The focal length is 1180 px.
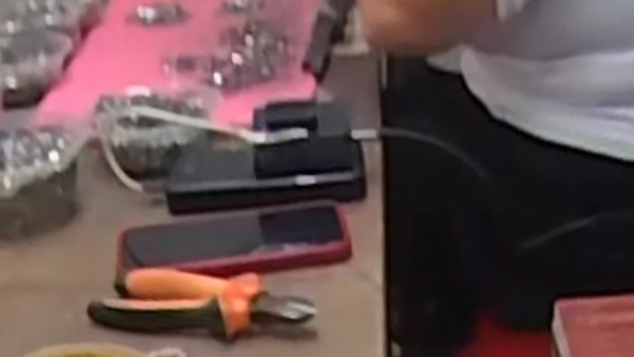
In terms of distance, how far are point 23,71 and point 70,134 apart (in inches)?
8.09

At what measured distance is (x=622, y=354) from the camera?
76.4 centimetres

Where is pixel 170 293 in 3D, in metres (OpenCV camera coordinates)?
(-0.097, 0.076, 0.776)

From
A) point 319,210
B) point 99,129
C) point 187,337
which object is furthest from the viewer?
point 99,129

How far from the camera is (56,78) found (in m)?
1.254

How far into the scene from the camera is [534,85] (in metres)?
1.217

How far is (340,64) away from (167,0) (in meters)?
0.315

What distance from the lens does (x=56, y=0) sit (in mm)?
1306

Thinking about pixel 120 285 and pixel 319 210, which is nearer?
pixel 120 285

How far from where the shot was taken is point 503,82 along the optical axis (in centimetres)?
123.7

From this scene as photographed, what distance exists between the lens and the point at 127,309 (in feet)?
2.552

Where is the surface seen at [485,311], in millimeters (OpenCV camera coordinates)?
(200, 158, 1405)

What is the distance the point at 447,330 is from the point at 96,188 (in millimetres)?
591

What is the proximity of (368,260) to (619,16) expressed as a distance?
18.20 inches

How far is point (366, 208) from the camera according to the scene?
900mm

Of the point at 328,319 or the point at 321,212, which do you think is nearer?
the point at 328,319

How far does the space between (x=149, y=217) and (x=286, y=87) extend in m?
0.259

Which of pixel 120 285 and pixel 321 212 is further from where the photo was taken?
pixel 321 212

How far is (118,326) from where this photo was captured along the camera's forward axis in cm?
76.6

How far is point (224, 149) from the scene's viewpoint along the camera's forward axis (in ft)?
3.200

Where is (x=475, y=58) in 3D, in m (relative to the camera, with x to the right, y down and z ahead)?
(0.164, -0.124, 1.250)

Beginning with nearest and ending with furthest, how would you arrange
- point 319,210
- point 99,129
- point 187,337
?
1. point 187,337
2. point 319,210
3. point 99,129

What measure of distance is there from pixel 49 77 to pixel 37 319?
0.496 m
